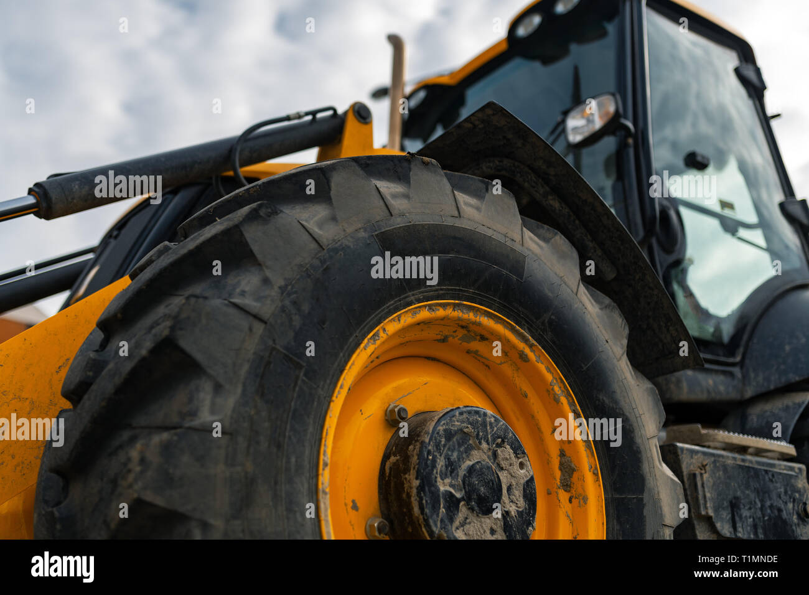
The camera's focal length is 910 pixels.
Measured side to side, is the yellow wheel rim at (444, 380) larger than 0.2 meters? yes
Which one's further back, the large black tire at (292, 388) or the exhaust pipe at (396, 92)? the exhaust pipe
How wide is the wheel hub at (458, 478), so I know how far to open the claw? approximately 0.25 meters
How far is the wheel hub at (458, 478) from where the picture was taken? approximately 1.42 meters
